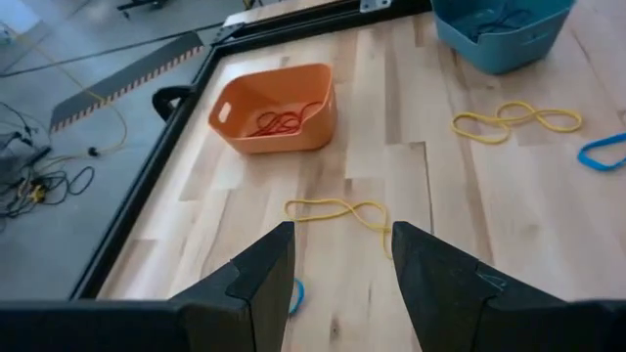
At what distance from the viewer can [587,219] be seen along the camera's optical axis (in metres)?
0.252

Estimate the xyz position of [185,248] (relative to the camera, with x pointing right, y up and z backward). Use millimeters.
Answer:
(-147, -79, -356)

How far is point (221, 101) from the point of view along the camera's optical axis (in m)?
0.421

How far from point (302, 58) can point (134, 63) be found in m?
3.200

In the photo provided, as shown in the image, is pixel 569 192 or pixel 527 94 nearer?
pixel 569 192

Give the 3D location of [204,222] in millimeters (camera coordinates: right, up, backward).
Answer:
(-130, -51, -370)

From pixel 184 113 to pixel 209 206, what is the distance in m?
0.206

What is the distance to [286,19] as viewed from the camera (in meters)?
0.597

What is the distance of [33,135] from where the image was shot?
2.736 m

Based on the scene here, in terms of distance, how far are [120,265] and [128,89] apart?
289.2cm

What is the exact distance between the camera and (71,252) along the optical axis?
1701 mm

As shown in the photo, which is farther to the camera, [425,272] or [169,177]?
[169,177]

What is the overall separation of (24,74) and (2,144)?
192.9 cm

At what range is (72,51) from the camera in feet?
12.518

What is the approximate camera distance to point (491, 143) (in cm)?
32.1

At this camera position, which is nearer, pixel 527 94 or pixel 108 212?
pixel 527 94

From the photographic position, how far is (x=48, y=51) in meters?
4.110

